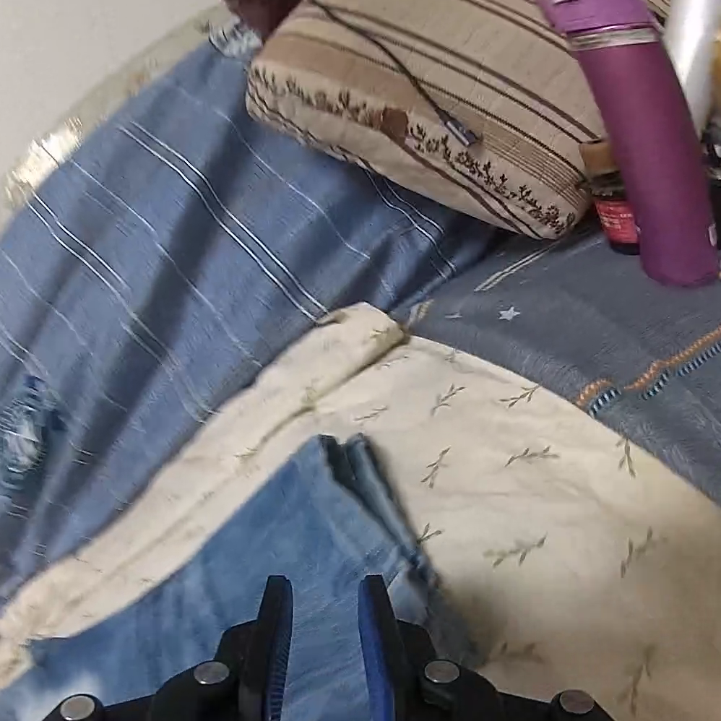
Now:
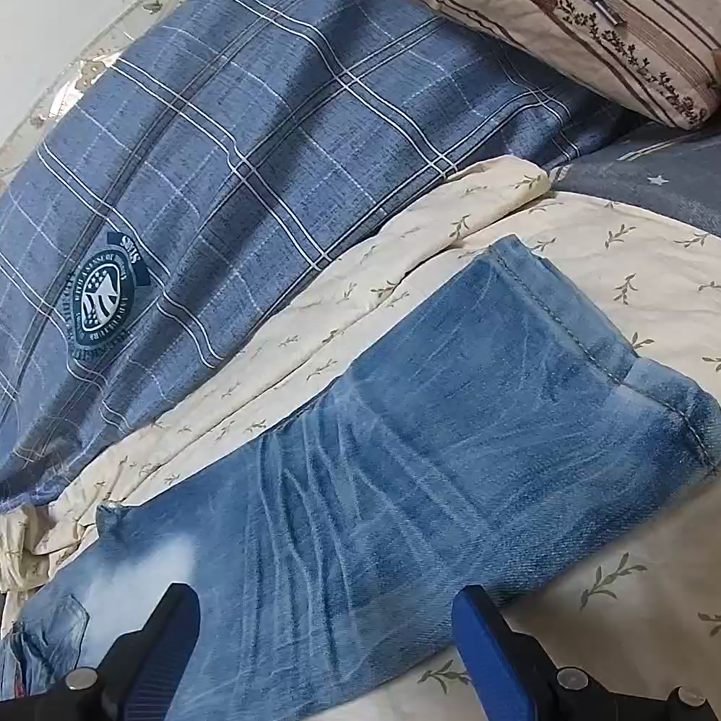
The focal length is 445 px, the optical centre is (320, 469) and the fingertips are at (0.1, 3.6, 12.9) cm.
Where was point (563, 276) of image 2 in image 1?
[371, 466]
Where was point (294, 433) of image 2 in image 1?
[162, 603]
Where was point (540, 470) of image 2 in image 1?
[302, 673]
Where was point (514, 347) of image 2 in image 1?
[312, 548]
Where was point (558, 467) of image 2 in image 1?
[315, 671]
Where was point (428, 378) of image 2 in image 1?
[248, 571]
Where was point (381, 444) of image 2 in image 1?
[211, 628]
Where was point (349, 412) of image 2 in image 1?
[193, 596]
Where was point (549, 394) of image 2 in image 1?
[334, 594]
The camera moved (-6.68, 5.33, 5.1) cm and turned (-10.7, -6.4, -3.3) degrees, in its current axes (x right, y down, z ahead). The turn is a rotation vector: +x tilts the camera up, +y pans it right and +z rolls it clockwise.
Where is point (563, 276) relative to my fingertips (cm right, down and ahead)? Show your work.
In image 1: (371, 466)
Lens distortion: too large to triangulate
Estimated depth ≈ 17.2 cm
Right of the camera ≈ 11.4 cm
Down from the camera ≈ -9.1 cm
From the fingertips = (right, down, depth) - fingertips = (11.4, -9.1, 17.2) - (0.1, 3.6, 12.9) = (11.3, -12.7, 4.3) cm
Between the fingers? no
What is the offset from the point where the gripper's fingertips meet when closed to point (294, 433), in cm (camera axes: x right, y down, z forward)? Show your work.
In image 1: (162, 603)
Lens distortion: too large to triangulate
Estimated depth ≈ 25.9 cm
Right of the camera = (x - centre x) × depth / focal length = (294 - 320) × 25.9 / 445 = -1.5 cm
Down from the camera = (y - centre y) × depth / focal length = (433 - 469) × 25.9 / 445 = -2.1 cm
From the fingertips = (right, down, depth) - fingertips = (-1.5, -2.1, 25.9) - (0.1, 3.6, 12.9) = (-1.6, -5.7, 13.0) cm
Between the fingers? no
